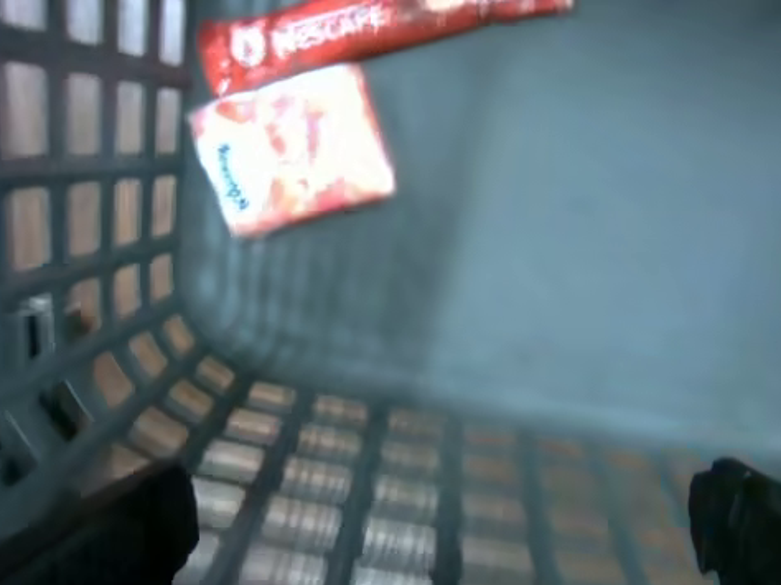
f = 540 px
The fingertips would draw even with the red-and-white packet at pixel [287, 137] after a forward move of 6.0 inches.
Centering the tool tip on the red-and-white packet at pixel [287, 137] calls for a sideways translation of 2.6 inches left.
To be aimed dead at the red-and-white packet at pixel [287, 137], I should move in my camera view up.
